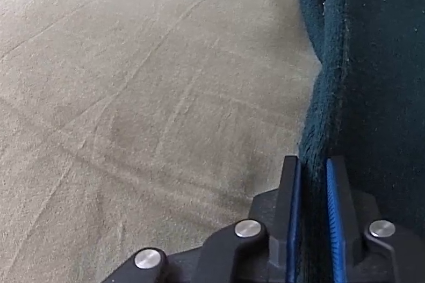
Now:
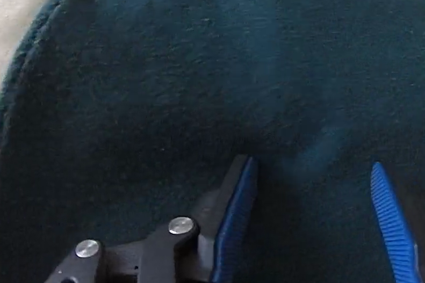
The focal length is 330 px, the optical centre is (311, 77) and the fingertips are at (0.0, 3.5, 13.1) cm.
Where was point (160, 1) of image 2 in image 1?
[406, 35]
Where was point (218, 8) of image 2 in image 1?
out of view
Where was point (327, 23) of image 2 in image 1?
out of view
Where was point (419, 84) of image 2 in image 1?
out of view
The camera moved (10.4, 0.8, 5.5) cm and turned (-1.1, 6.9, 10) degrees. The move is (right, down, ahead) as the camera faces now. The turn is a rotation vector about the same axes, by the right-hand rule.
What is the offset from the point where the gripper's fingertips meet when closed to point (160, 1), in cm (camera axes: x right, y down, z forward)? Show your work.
In image 1: (406, 35)
Lens distortion: too large to triangulate
Depth by eye ~ 14.5 cm
Right of the camera ~ -7.3 cm
Down from the camera ~ -3.7 cm
From the fingertips = (right, down, depth) - fingertips = (-7.3, -3.7, 14.5) - (0.0, 3.5, 13.1) = (-7.3, -7.2, 1.4) cm
If I closed now, would that point be between the fingertips? no
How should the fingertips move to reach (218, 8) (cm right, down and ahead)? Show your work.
In image 1: out of view, so can't triangulate
Depth by eye ~ 15.5 cm
Right of the camera ~ -4.6 cm
Down from the camera ~ -3.4 cm
From the fingertips = (right, down, depth) - fingertips = (-4.6, -3.4, 15.5) - (0.0, 3.5, 13.1) = (-4.6, -6.9, 2.4) cm
If I closed now, would that point be between the fingertips? no
